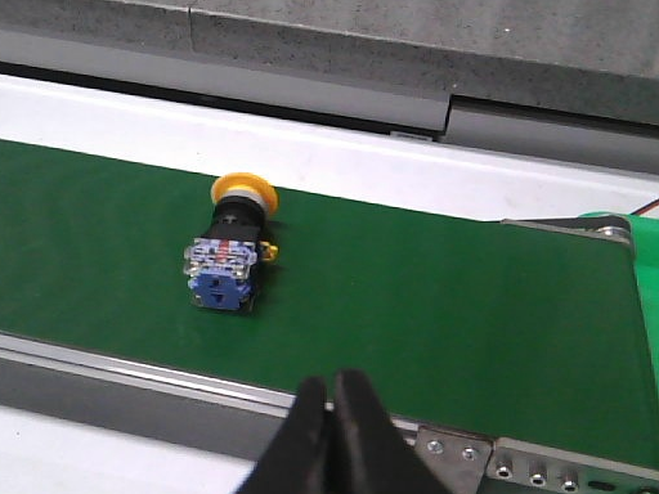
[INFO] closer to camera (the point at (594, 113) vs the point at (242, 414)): The point at (242, 414)
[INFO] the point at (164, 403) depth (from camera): 31.8 centimeters
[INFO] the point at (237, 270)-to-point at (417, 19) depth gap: 23.3 centimeters
